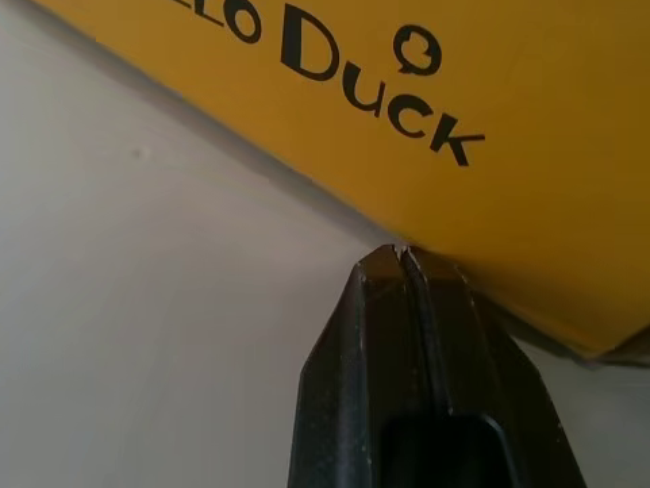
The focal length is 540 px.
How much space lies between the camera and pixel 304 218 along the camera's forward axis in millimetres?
107

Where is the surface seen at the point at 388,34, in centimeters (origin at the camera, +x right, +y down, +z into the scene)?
(0.8, -2.6, 6.5)

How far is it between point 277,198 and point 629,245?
0.214 ft

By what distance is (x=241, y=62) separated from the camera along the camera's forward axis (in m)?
0.085

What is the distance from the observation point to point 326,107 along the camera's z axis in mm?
81

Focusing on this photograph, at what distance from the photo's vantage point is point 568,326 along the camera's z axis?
8.5 cm

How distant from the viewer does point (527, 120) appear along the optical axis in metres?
0.063

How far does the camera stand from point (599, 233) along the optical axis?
0.225 feet

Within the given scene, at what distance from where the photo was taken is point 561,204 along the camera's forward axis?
0.225 ft

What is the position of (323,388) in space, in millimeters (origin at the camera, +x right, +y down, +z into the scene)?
(0, 17, 65)

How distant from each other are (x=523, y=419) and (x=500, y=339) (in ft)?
0.036

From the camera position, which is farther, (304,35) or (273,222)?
(273,222)

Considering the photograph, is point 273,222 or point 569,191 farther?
point 273,222

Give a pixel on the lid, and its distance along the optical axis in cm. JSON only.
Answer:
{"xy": [327, 87], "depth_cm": 7.7}

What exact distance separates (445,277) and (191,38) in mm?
57

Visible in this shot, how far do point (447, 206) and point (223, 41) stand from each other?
43 millimetres

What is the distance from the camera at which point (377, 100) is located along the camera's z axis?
0.074 m

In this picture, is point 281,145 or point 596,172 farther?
point 281,145
